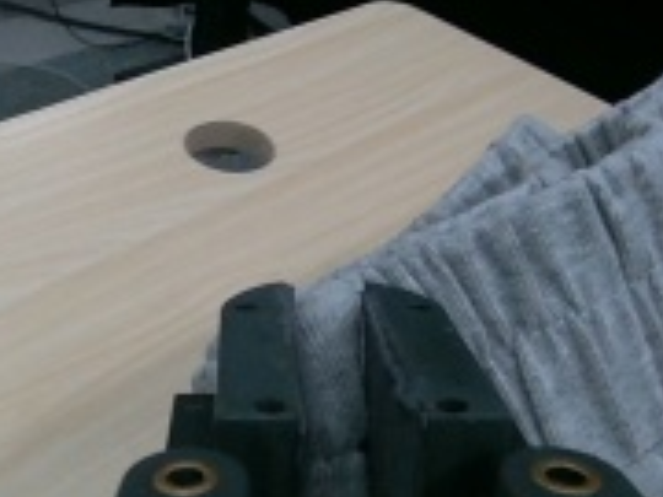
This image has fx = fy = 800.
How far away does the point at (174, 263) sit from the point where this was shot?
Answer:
35.8 cm.
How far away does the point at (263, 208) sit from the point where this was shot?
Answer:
40.2 cm.
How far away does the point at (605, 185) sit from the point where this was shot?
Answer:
14.4 cm.
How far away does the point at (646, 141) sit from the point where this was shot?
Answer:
15.9 cm.
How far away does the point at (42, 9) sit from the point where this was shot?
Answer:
182.7 cm.
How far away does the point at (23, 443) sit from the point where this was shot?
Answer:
27.0 cm.
